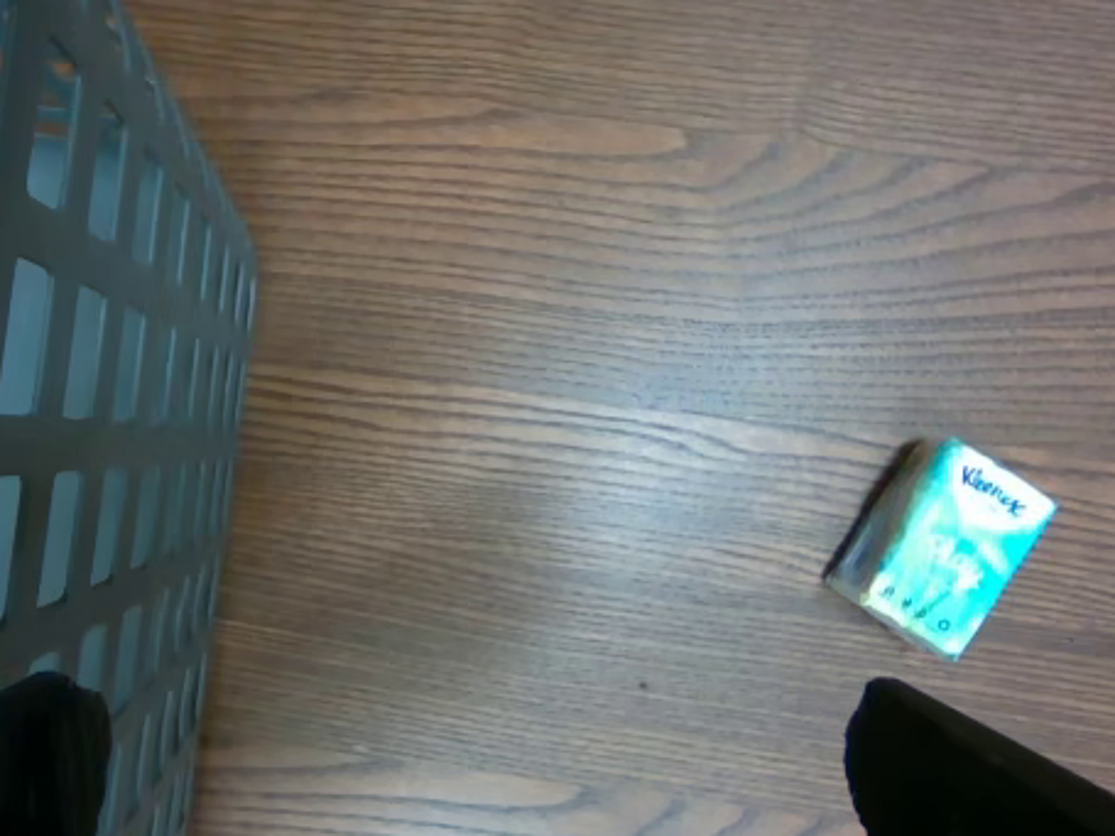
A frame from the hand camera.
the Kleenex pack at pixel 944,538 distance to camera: 12 in.
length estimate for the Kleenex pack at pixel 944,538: 3 in.
